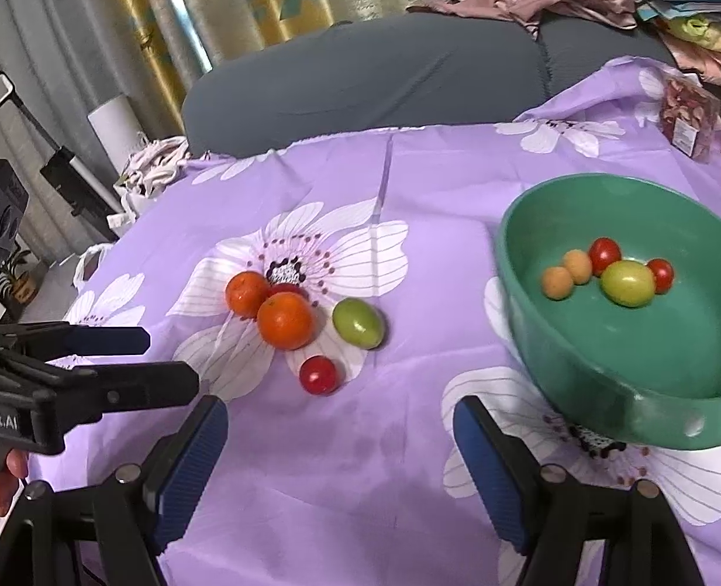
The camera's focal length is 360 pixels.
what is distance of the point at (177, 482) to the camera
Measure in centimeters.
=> The depth of the point at (177, 482) is 7.0 cm.
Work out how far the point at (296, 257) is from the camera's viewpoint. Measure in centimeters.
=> The distance between the lens and the point at (296, 257) is 33.1 cm.
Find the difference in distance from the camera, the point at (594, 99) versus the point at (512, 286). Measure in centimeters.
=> From the camera, the point at (594, 99) is more distant than the point at (512, 286) by 25.8 cm.
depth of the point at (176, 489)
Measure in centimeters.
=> The estimated depth of the point at (176, 489) from the camera is 6.8 cm.
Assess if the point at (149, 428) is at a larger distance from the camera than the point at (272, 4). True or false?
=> false
